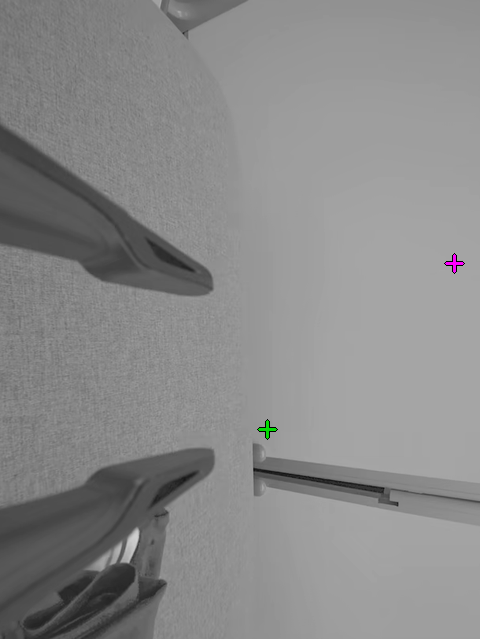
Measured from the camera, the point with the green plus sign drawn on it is 80.7 cm away.
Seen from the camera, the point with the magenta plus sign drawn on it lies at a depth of 67.2 cm.
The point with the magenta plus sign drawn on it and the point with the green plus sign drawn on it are 46.7 cm apart.
